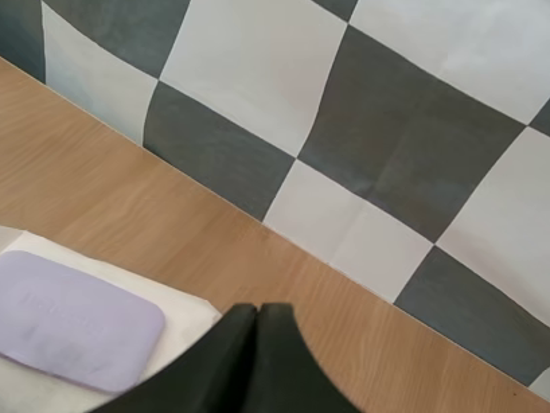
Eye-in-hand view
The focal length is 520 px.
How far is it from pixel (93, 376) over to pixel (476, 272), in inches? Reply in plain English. From pixel (93, 376) to pixel (476, 272) it is 13.1 in.
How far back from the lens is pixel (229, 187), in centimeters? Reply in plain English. The depth of pixel (229, 187) is 54.6 cm.
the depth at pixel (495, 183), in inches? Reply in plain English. Seen from the camera, pixel (495, 183) lies at a depth of 16.3 in.
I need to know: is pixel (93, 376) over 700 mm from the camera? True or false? false
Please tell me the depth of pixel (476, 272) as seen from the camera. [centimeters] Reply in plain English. Seen from the camera, pixel (476, 272) lies at a depth of 47.0 cm.
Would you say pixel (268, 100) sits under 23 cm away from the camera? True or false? false
